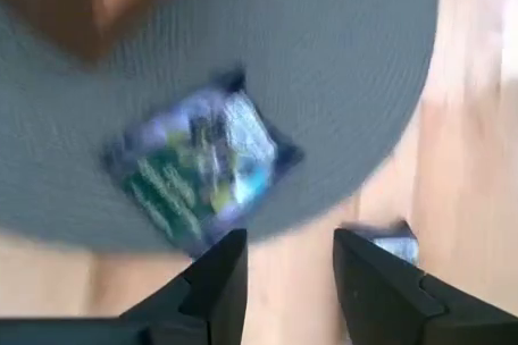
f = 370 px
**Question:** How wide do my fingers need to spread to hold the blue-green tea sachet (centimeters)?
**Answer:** 6.5 cm

